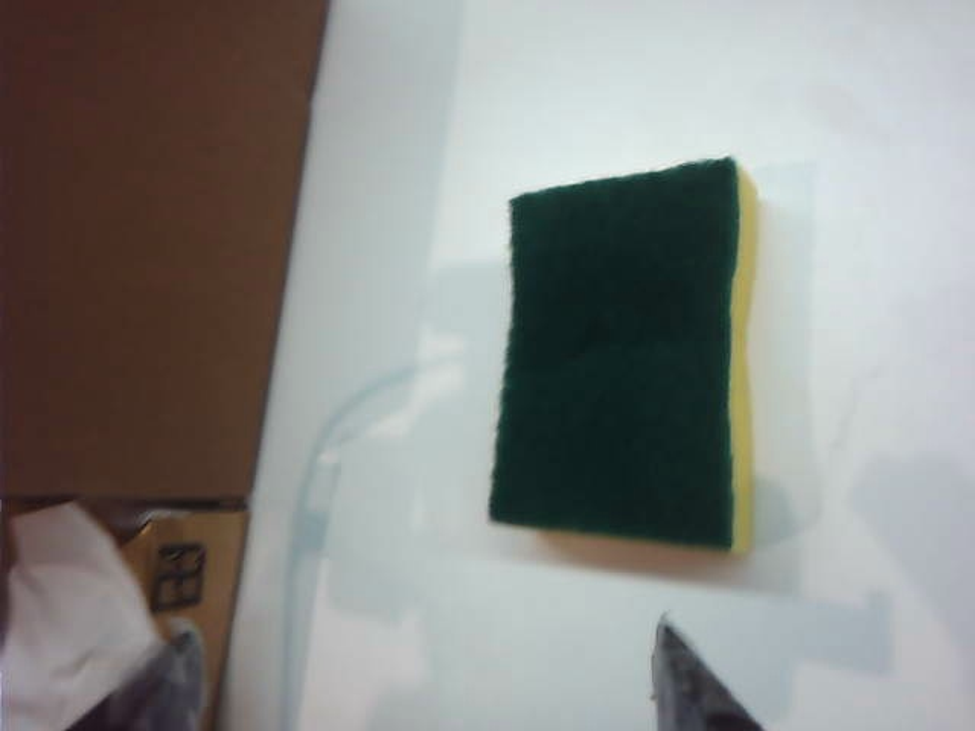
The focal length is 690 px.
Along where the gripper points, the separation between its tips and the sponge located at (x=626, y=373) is 101 millimetres.
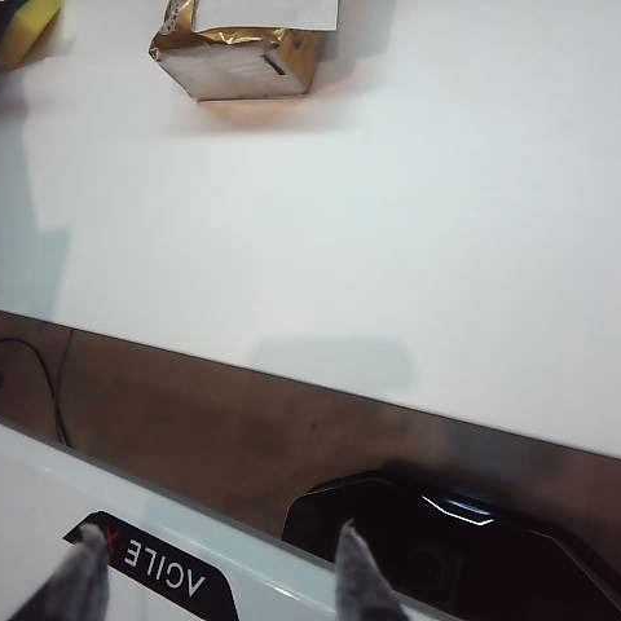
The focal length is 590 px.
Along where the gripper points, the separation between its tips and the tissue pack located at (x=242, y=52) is 309 millimetres.
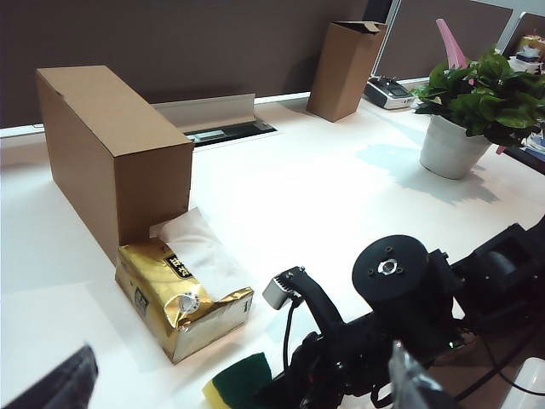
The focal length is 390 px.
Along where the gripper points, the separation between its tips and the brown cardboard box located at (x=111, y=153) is 295 millimetres.
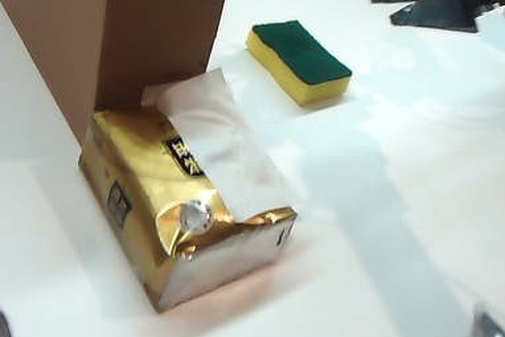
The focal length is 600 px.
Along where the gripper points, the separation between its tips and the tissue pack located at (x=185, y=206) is 236 millimetres.
